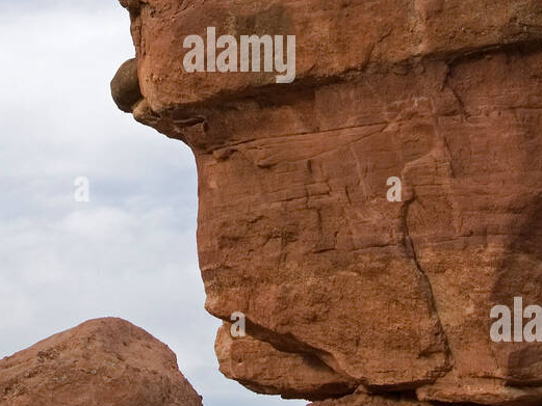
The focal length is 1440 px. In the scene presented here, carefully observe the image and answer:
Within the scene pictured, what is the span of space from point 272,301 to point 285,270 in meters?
0.42

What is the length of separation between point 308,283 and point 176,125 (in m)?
2.84

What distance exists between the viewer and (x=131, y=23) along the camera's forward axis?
18984 millimetres

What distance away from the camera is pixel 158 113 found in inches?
725

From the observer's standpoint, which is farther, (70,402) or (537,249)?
(537,249)

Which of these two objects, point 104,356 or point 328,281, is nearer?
point 104,356

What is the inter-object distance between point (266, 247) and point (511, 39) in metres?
4.05

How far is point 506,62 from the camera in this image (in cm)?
1602

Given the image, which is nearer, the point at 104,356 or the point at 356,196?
the point at 104,356

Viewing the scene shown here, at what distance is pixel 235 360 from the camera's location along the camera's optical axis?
1868 cm

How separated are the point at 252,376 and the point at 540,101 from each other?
5363 mm

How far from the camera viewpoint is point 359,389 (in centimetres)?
1770

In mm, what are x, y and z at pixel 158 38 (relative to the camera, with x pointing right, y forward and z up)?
(-1416, 17983, 2069)

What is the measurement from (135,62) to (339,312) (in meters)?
4.71

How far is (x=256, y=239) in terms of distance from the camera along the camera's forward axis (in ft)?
58.1

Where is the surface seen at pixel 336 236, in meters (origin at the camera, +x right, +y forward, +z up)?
(0.78, 17.14, -0.39)

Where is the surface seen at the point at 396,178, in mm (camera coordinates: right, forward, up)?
(1451, 16618, 290)

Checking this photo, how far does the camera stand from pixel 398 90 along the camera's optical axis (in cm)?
1655

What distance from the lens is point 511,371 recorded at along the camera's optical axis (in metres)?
16.0

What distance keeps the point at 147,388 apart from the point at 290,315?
7.05 meters

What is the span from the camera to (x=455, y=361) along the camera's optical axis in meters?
16.5
